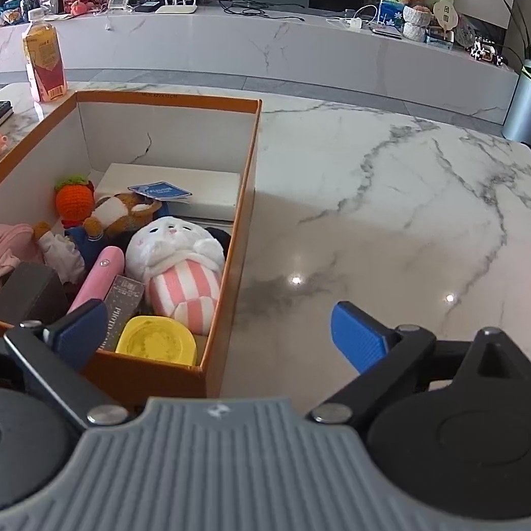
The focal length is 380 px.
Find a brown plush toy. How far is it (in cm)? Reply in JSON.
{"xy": [124, 212], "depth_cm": 32.7}
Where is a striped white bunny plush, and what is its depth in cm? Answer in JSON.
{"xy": [172, 255], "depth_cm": 28.3}
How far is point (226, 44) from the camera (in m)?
1.726
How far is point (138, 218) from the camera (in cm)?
33.2
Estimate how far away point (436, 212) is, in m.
0.435
